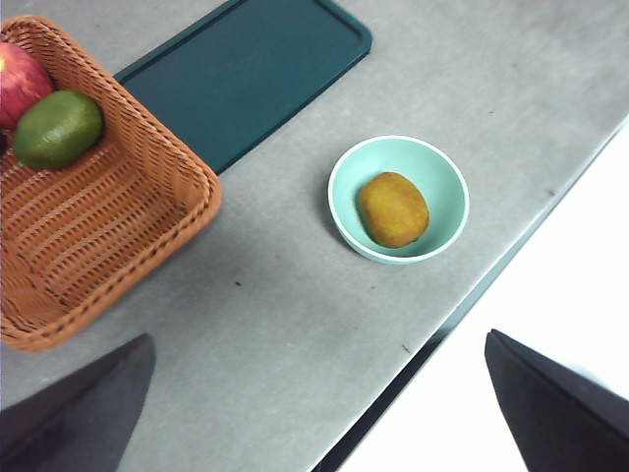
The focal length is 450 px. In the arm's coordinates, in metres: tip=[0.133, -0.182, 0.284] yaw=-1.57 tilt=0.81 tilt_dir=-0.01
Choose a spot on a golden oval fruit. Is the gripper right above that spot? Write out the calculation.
Golden oval fruit: at (392, 208)
Where the gripper would land: (319, 415)
Offset right in the picture ≈ 0.063 m
Offset up in the picture ≈ 0.164 m
Picture right, in the arm's axes = (cos(yaw), sin(yaw)) = (cos(-1.57), sin(-1.57)) = (0.001, -1.000)
Picture up, in the arm's axes = (-sin(yaw), cos(yaw)) = (1.000, 0.001)
Move = offset right × picture right + offset up × picture up = 0.063 × (0.001, -1.000) + 0.164 × (1.000, 0.001) = (0.164, -0.063) m
Target = tip + move = (0.133, -0.182) + (0.164, -0.063) = (0.297, -0.245) m
Distance to move = √(0.164² + (-0.063)²) = 0.176 m
Lined up (within 0.02 m)? 0.176 ≥ 0.02, so no
